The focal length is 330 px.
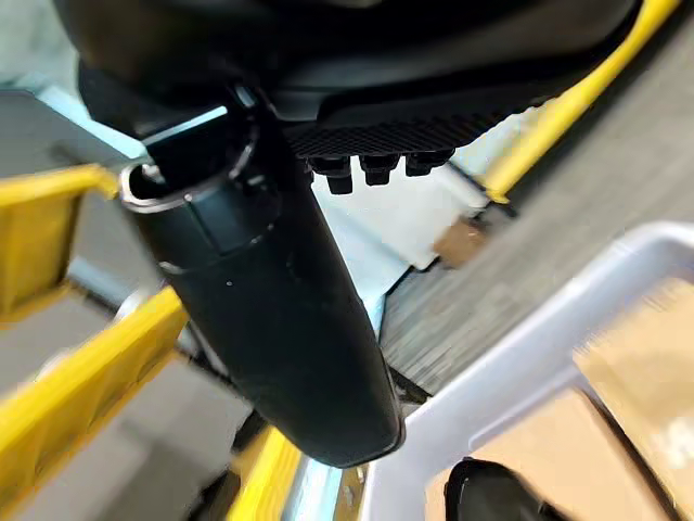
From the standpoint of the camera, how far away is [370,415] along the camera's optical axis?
0.279 feet

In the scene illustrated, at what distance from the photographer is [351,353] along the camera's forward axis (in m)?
0.075

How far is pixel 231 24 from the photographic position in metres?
0.041

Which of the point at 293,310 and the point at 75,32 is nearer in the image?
the point at 75,32

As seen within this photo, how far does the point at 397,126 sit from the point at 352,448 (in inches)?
3.14

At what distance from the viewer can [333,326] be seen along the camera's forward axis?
0.230ft

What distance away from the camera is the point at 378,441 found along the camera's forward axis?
0.090 metres

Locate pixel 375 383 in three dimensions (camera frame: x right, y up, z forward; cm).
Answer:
(0.8, -2.9, 8.3)

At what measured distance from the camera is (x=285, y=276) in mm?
61

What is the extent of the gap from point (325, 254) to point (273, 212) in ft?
0.049

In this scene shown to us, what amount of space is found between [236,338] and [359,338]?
27mm

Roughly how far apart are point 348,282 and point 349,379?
2.3 centimetres

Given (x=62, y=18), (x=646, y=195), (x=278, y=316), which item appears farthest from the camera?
(x=646, y=195)

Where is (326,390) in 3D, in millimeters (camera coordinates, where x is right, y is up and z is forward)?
(-4, -28, 76)

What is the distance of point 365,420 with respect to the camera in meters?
0.085

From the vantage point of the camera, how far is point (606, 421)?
361mm

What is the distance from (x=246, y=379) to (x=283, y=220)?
0.036 m

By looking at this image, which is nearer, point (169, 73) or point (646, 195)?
point (169, 73)

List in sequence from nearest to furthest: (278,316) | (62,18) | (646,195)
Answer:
(62,18) < (278,316) < (646,195)

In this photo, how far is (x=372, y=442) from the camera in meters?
0.089

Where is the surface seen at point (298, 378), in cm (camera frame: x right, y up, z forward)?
(-1.0, -2.4, 7.3)

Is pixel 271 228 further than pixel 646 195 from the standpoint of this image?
No
